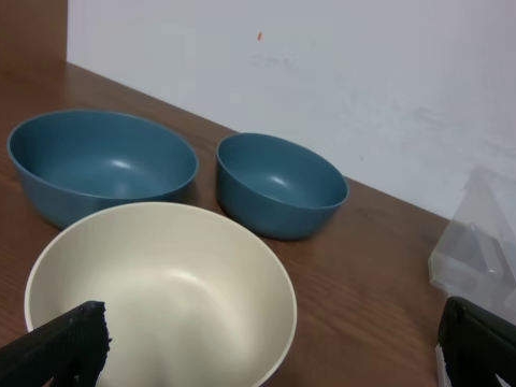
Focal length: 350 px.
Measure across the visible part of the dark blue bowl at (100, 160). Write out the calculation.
True size ≈ 16.0 cm
Opposite edges: (19, 179), (184, 140)
Size in pixels = √((184 − 19)² + (179 − 140)²) = 170 px
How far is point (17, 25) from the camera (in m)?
0.540
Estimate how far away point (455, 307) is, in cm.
8.2
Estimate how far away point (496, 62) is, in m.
0.481
